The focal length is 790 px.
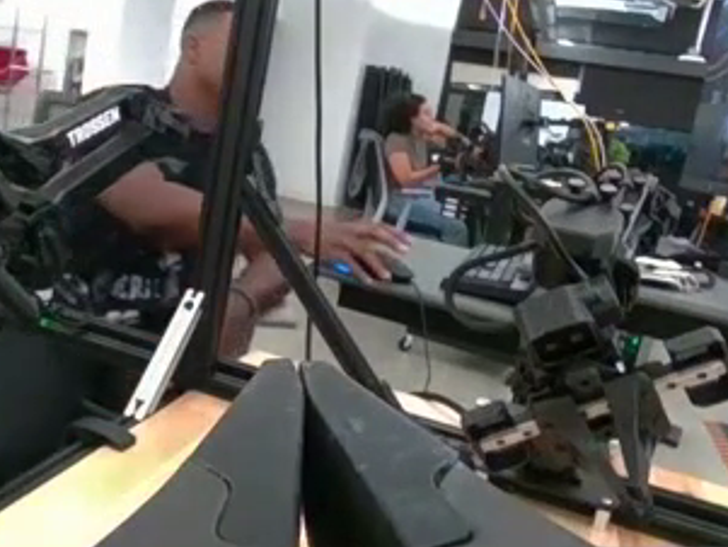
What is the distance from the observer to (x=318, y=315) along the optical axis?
811 millimetres

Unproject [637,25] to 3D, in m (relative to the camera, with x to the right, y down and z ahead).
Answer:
(1.603, -1.490, 4.992)

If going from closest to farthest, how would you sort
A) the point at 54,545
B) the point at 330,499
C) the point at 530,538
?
the point at 530,538, the point at 330,499, the point at 54,545

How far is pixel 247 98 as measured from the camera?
78.5 centimetres

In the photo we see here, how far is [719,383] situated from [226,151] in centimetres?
47.9

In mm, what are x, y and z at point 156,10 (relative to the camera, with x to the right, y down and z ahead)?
(-1360, -1720, 4946)

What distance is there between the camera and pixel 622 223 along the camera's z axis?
2.326 feet

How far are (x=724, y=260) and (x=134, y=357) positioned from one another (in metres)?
1.130

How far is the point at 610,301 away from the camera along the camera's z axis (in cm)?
60.0

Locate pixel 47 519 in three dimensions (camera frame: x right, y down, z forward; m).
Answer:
(-0.226, 0.176, 0.534)

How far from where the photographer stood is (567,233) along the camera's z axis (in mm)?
636

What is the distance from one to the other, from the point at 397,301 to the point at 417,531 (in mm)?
1237

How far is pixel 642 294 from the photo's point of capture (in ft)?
3.905

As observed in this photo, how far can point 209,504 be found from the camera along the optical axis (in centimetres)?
6.5

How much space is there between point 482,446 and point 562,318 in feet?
0.404

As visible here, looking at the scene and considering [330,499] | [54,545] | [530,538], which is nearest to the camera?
[530,538]

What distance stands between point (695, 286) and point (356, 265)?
0.514 m

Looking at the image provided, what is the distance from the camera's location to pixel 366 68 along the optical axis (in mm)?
4898

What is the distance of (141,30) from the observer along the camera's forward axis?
4.896 meters

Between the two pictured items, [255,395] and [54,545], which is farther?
[54,545]

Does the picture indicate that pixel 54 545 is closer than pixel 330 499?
No

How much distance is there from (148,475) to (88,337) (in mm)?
297
